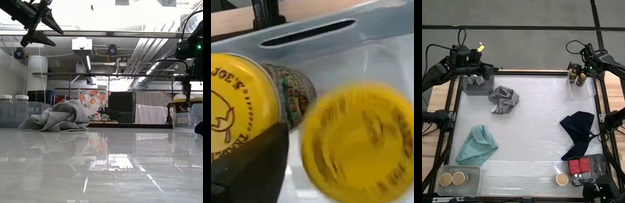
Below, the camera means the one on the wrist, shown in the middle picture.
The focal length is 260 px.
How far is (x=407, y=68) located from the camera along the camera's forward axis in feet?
0.648

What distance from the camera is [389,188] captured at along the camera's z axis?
0.094m

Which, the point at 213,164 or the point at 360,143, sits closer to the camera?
the point at 213,164

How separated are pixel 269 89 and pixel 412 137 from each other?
57 millimetres

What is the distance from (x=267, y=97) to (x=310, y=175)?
34 mm

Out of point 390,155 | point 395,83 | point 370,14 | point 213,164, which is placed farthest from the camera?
point 395,83

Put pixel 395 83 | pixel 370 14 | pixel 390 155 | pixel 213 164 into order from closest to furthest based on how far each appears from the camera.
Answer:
pixel 213 164 < pixel 390 155 < pixel 370 14 < pixel 395 83

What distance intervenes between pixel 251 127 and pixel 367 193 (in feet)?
0.162

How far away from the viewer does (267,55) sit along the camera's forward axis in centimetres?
19.1

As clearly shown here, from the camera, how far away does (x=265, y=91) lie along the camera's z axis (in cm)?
10.0

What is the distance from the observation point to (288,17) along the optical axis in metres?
0.213

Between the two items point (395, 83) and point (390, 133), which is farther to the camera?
point (395, 83)

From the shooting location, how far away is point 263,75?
104mm

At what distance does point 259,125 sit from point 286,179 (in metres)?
0.130

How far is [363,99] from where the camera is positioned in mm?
97

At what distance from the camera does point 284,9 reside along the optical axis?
0.700 ft

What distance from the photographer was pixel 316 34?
17.7 centimetres

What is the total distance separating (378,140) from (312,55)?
0.124 meters

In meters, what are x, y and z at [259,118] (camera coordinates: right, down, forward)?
(-0.019, 0.006, 0.099)

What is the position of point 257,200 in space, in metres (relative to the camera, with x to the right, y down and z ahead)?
(-0.016, 0.028, 0.077)

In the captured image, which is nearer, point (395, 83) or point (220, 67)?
point (220, 67)

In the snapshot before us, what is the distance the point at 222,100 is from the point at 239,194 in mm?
44

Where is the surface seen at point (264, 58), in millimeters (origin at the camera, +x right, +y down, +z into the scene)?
(-35, -32, 195)
